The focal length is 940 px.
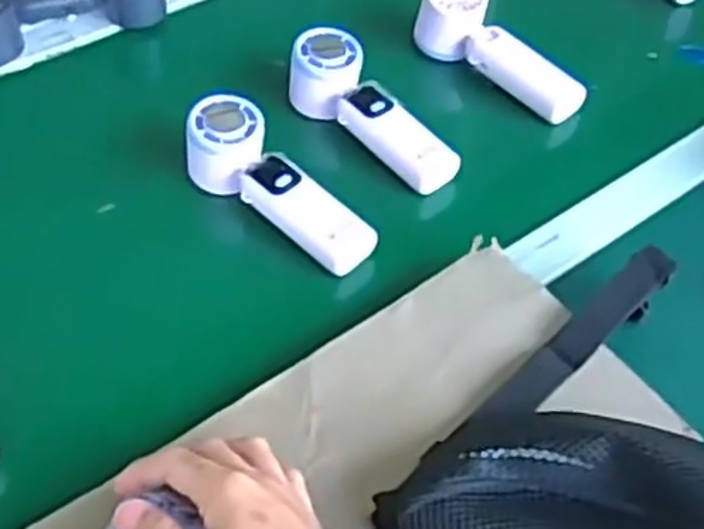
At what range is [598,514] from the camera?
1.655 ft

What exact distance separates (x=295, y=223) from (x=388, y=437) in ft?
0.570

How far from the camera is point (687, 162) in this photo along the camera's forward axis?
742 mm

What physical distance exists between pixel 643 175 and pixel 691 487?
1.044ft

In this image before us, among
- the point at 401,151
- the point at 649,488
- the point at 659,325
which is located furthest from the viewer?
the point at 401,151

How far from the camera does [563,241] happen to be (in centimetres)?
69.1

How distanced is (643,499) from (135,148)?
0.572 m

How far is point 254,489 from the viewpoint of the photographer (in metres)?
0.461

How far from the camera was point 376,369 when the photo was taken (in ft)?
1.924

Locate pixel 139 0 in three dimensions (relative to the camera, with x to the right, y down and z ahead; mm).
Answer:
(-187, -232, 815)

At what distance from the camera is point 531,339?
0.601 m

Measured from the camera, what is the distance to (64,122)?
83.7cm

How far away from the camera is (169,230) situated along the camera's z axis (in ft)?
2.980

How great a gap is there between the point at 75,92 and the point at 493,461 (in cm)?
53.1

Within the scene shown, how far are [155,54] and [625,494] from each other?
57.8 cm

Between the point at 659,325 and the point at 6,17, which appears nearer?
the point at 659,325

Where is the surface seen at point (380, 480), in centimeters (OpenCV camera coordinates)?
(1.6, 12.3, 54.5)

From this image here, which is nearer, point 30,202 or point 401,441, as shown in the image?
point 401,441

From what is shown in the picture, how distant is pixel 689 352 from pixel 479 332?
5.78 inches

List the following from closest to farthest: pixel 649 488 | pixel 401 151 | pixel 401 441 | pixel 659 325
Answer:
pixel 649 488 < pixel 401 441 < pixel 659 325 < pixel 401 151

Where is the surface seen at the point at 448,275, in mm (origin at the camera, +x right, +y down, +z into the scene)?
(64, 7, 628)

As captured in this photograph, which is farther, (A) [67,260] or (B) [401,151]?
(A) [67,260]

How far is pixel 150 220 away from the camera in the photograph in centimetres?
90.2
